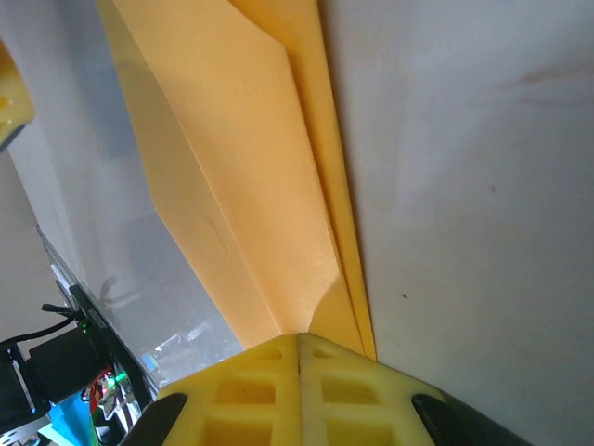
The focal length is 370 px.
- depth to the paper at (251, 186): 8.5 cm.
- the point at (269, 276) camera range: 9.4 cm.
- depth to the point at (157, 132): 11.6 cm.
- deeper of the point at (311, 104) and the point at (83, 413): The point at (83, 413).
